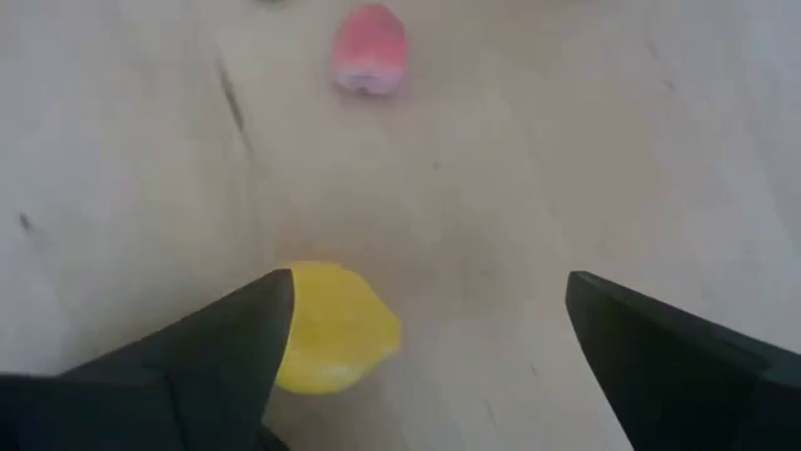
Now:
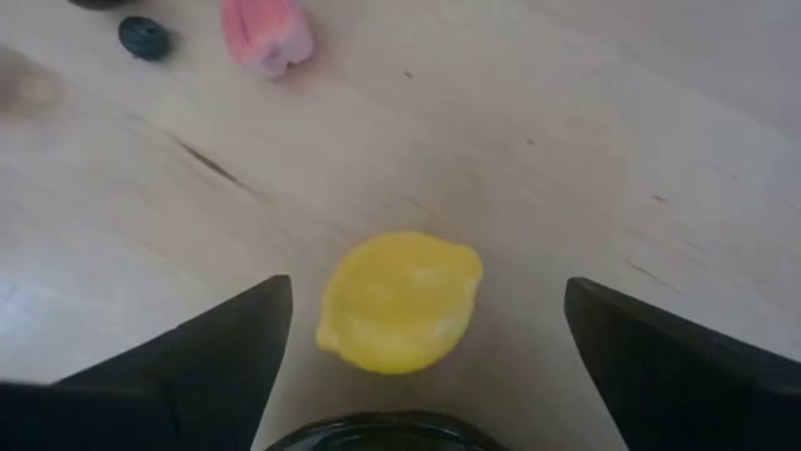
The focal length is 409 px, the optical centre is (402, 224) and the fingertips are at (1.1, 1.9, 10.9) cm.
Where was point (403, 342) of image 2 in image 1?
[308, 365]
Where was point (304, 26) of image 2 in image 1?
[399, 75]
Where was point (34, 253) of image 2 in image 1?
out of view
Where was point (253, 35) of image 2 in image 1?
[361, 55]
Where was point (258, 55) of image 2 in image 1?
[353, 70]
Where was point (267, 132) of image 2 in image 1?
[303, 119]
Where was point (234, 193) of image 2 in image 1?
[233, 143]
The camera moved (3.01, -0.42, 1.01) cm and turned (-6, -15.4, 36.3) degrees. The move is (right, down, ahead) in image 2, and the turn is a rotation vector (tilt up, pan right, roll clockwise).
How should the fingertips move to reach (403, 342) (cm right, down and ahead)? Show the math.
Match in image 1: (308, 365)
Lens distortion: small
With the camera's turn undone = (308, 365) rotated by (6, 15.4, -36.3) degrees = (499, 315)
Shift in x = 499 - 403 = 96 px
Pixels from centre = 499 - 402 = 97 px
Depth = (focal length × move right - pixels from centre × move ahead) / shift = (409 × 3.01 - 97 × 1.01) / 96 = (1231.09 - 97.97) / 96 = 1133.12 / 96 = 11.8 cm
Right of the camera = (x - centre x) × depth / focal length = (403 - 402) × 11.8 / 409 = 0.0 cm
Down from the camera = (y - centre y) × depth / focal length = (342 - 224) × 11.8 / 409 = 3.4 cm
Offset = (right, down, depth) - fingertips = (0.0, 3.4, 11.8) - (1.1, 1.9, 10.9) = (-1.1, 1.5, 0.9) cm
Between the fingers? maybe
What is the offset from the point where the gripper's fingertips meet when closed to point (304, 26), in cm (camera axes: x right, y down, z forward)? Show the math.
Match in image 1: (399, 75)
Lens distortion: small
With the camera's turn undone = (399, 75) rotated by (6, 15.4, -36.3) degrees = (399, 25)
Shift in x = 399 - 304 = 95 px
Pixels from centre = 399 - 402 = -3 px
Depth = (focal length × move right - pixels from centre × move ahead) / shift = (409 × 3.01 - (-3) × 1.01) / 95 = (1231.09 - (-3.03)) / 95 = 1234.12 / 95 = 13.0 cm
Right of the camera = (x - centre x) × depth / focal length = (304 - 402) × 13.0 / 409 = -3.1 cm
Down from the camera = (y - centre y) × depth / focal length = (26 - 224) × 13.0 / 409 = -6.3 cm
Offset = (right, down, depth) - fingertips = (-3.1, -6.3, 13.0) - (1.1, 1.9, 10.9) = (-4.2, -8.2, 2.1) cm
Between the fingers? no
